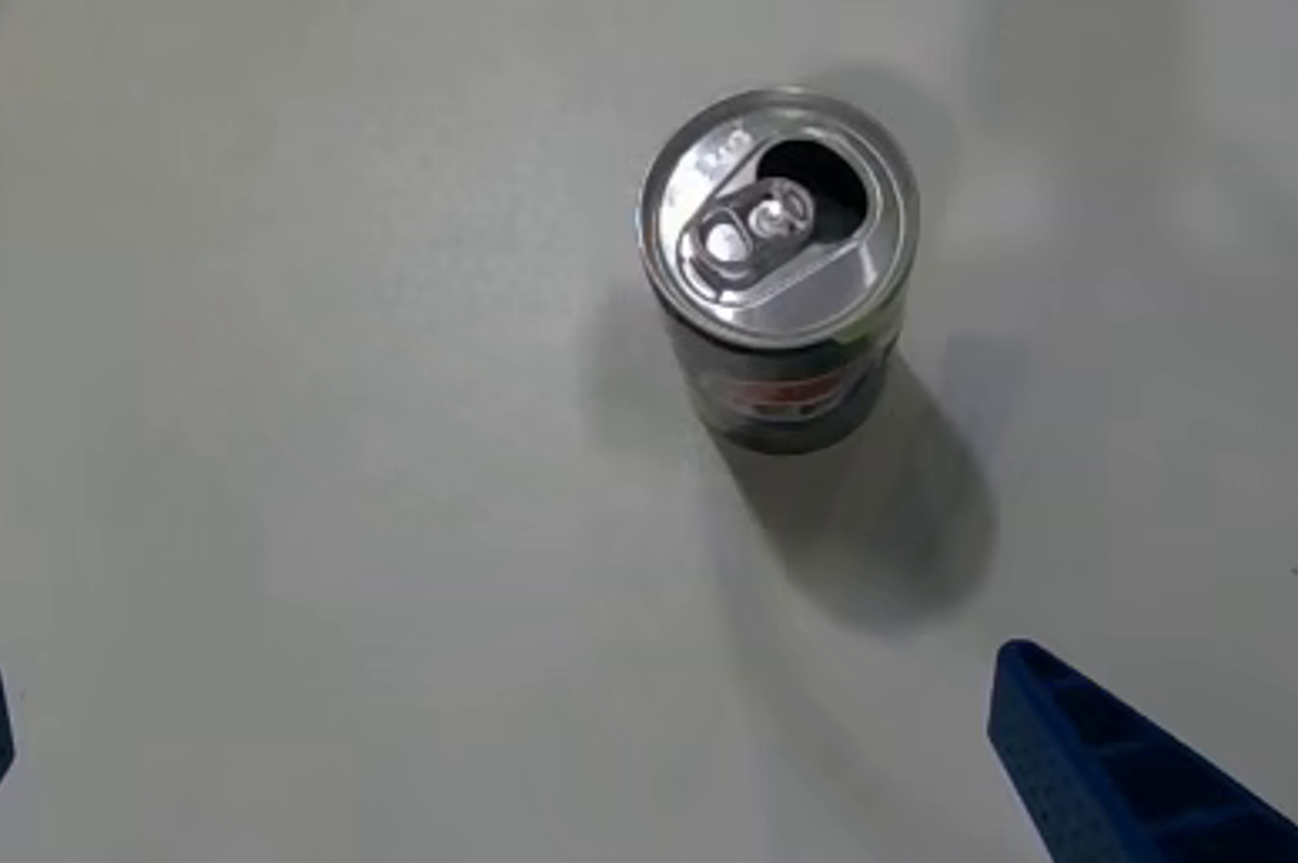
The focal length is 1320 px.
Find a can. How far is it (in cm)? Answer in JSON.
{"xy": [784, 259], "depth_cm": 24.6}
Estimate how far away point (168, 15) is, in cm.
41.7
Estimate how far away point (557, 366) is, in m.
0.35
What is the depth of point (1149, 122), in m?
0.34
